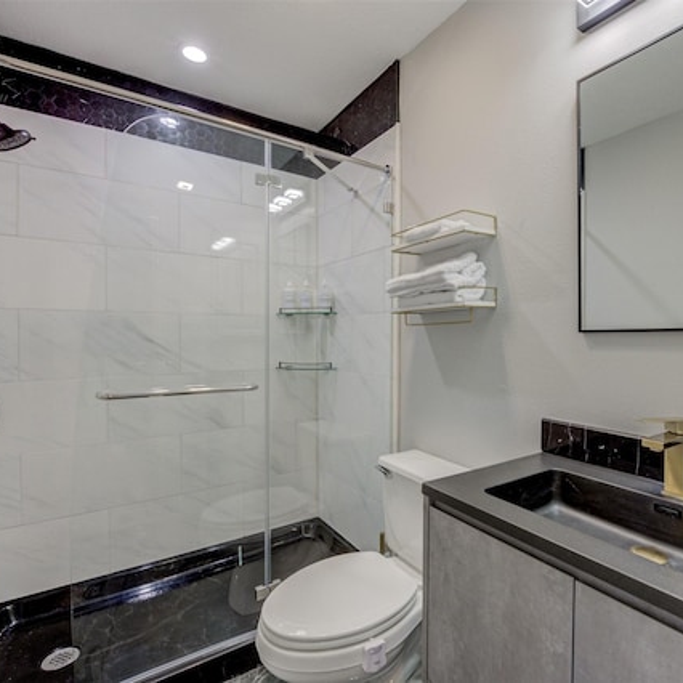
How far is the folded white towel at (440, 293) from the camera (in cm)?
143.0
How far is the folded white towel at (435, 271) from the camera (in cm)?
143.3
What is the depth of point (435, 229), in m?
1.494
